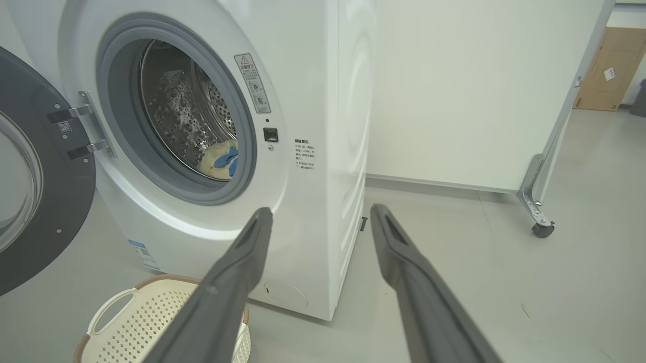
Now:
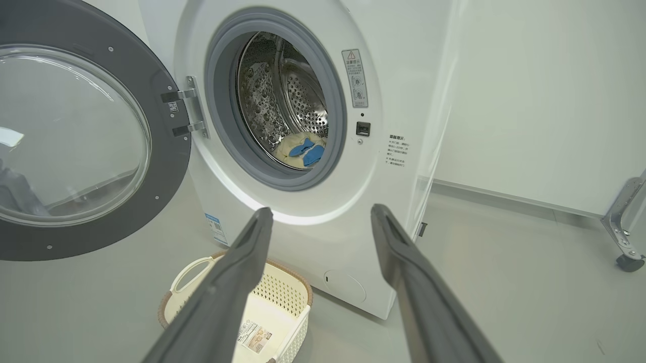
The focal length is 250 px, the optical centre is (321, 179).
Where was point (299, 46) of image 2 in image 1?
[189, 52]
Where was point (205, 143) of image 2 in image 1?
[112, 163]
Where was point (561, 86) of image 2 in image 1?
[469, 79]
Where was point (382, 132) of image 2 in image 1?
[287, 137]
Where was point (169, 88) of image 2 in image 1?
[57, 107]
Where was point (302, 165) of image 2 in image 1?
[227, 176]
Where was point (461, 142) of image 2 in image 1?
[390, 137]
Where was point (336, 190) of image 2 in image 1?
[258, 199]
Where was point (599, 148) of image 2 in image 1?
[507, 131]
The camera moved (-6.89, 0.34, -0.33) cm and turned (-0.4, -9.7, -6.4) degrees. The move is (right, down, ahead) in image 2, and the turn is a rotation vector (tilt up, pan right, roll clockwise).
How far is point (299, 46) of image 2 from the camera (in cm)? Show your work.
Same point in image 1: (189, 52)
Lens distortion: small
With the camera's turn undone = (189, 52) rotated by (0.4, 9.7, 6.4) degrees = (252, 47)
Parallax in x = 252 - 299 = -47 px
Pixels from centre = 252 - 321 = -69 px
Depth = (focal length · move right - pixels from centre · move ahead) / parallax = (250 · (-6.89) - (-69) · (-0.33)) / (-47) = (-1722.5 - 22.77) / (-47) = -1745.27 / (-47) = 37.1 cm
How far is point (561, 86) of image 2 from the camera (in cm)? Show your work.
Same point in image 1: (469, 79)
Lens distortion: too large to triangulate
Depth ≈ 73.2 cm
